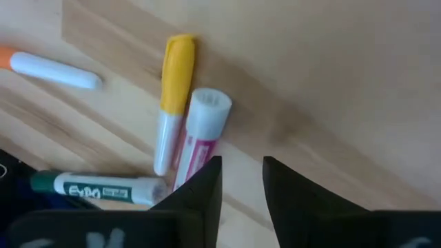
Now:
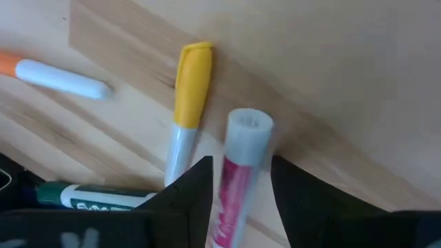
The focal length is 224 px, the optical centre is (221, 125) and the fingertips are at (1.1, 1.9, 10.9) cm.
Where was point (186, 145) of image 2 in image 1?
[173, 131]
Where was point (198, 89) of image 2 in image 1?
[182, 77]
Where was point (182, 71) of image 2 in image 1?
[168, 61]
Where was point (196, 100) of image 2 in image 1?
[181, 88]
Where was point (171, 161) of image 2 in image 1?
[159, 148]
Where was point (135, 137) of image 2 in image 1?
[125, 125]
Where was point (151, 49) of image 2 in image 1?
[140, 43]
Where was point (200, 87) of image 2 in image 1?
[185, 76]
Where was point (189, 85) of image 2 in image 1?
[174, 74]
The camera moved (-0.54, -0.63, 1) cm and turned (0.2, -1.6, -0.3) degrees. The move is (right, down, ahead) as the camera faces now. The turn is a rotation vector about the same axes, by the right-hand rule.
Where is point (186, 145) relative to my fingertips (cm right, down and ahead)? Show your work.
Same point in image 1: (173, 131)
Lens distortion: small
Without the rotation = (173, 131) rotated by (-0.2, 1.6, 0.3) degrees = (179, 132)
Disparity in y = 132 − 145 = -13 px
Pixels from centre = 132 − 125 = 7 px
Depth = (focal length × move down − pixels from centre × move ahead) / disparity = (224 × (-0.63) − 7 × 1) / (-13) = (-141.12 − 7) / (-13) = -148.12 / (-13) = 11.4 cm
Right of the camera = (x − centre x) × depth / focal length = (186 − 221) × 11.4 / 224 = -1.8 cm
Down from the camera = (y − centre y) × depth / focal length = (145 − 125) × 11.4 / 224 = 1.0 cm
Offset = (right, down, depth) − fingertips = (-1.8, 1.0, 11.4) − (1.1, 1.9, 10.9) = (-2.9, -0.9, 0.5) cm
Between the fingers? maybe
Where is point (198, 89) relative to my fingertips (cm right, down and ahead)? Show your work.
Same point in image 1: (182, 77)
Lens distortion: small
Without the rotation = (182, 77) rotated by (-0.2, 1.6, 0.3) degrees = (189, 78)
Disparity in y = 78 − 89 = -11 px
Pixels from centre = 78 − 125 = -47 px
Depth = (focal length × move down − pixels from centre × move ahead) / disparity = (224 × (-0.63) − (-47) × 1) / (-11) = (-141.12 − (-47)) / (-11) = -94.12 / (-11) = 8.6 cm
Right of the camera = (x − centre x) × depth / focal length = (198 − 221) × 8.6 / 224 = -0.9 cm
Down from the camera = (y − centre y) × depth / focal length = (89 − 125) × 8.6 / 224 = -1.4 cm
Offset = (right, down, depth) − fingertips = (-0.9, -1.4, 8.6) − (1.1, 1.9, 10.9) = (-2.0, -3.3, -2.3) cm
Between the fingers? no
